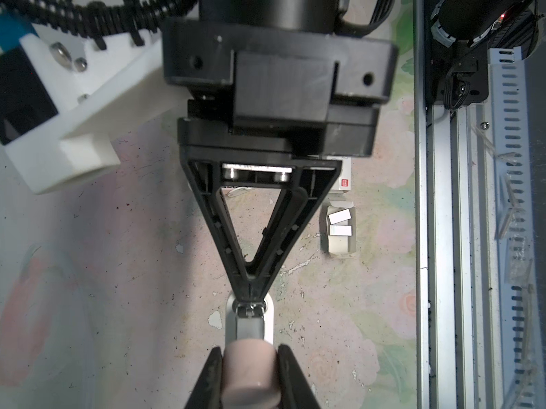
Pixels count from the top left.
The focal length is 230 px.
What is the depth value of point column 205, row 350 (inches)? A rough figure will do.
11 in
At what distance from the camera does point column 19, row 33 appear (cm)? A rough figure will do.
8 cm
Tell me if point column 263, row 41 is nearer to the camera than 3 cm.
No
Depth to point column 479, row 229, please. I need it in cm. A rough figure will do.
31 cm
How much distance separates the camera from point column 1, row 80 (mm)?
78 mm
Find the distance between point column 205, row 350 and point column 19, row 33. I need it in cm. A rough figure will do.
30 cm
